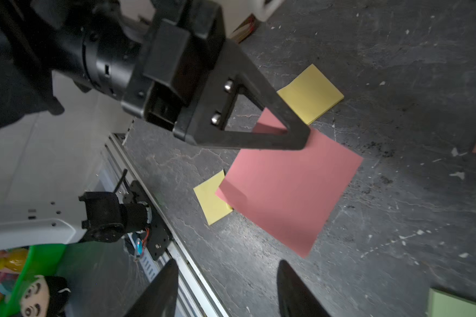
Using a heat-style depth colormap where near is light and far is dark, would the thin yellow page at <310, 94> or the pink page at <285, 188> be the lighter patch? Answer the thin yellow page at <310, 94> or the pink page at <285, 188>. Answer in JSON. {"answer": "the pink page"}
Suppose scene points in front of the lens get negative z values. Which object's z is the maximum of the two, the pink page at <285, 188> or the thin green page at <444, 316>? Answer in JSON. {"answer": "the pink page"}
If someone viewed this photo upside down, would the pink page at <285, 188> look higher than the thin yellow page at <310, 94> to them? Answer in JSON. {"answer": "yes"}
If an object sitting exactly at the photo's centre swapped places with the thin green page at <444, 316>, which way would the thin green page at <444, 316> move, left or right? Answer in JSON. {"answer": "left"}
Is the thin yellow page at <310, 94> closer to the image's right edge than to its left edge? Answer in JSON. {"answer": "yes"}
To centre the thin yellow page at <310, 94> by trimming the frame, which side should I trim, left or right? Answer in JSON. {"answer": "left"}
